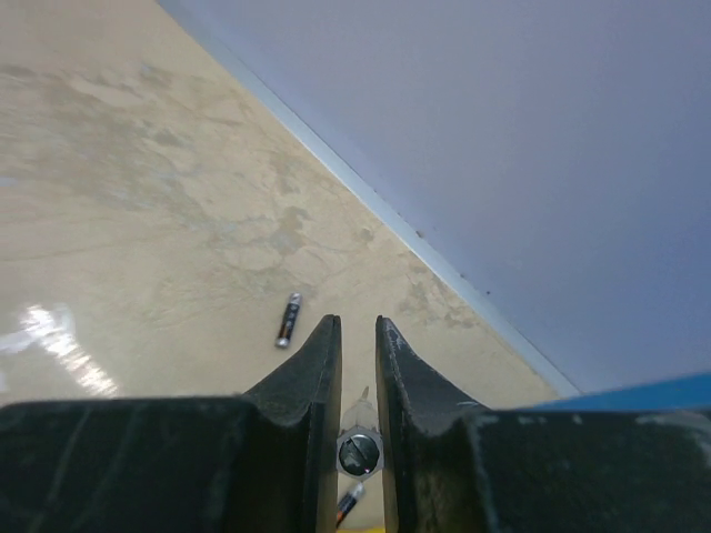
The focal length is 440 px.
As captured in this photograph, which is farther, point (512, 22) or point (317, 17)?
point (317, 17)

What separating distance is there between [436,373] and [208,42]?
428mm

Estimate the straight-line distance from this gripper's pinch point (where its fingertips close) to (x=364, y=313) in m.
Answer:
0.210

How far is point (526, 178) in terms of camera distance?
32.5cm

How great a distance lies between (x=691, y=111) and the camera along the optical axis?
0.793 ft

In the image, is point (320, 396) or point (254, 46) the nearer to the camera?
point (320, 396)

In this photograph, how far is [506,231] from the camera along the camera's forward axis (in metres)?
0.367

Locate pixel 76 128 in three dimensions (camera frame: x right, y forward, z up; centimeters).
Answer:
(-21.8, 32.6, 11.0)

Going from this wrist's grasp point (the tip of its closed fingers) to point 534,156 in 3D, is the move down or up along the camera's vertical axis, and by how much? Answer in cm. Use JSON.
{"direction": "up", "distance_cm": 10.2}

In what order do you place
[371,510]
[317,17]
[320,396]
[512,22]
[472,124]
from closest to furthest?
1. [320,396]
2. [512,22]
3. [371,510]
4. [472,124]
5. [317,17]

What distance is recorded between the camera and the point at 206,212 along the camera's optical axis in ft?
1.116

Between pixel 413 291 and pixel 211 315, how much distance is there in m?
0.171

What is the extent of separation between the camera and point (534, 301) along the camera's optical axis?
40.0cm

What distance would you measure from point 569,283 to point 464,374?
117 millimetres

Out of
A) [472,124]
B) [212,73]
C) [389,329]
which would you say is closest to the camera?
[389,329]

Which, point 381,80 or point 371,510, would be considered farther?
point 381,80

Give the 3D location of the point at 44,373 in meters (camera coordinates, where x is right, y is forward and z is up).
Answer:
(-0.191, 0.259, -0.060)

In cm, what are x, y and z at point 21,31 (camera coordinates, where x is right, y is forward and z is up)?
(-26.9, 34.0, 19.0)

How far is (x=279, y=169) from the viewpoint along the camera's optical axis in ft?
1.258

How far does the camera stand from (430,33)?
0.300m

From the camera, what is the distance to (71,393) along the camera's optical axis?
0.260 metres

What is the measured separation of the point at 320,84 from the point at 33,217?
24.4 cm

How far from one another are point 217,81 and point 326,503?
1.318 ft

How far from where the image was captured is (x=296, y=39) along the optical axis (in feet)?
1.214

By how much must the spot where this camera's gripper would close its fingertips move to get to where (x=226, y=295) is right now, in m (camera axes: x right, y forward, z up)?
(-0.100, 0.171, 0.001)

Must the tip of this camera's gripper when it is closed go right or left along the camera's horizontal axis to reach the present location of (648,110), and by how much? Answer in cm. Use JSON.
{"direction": "right", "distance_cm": 16.8}

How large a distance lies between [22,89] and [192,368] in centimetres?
24.6
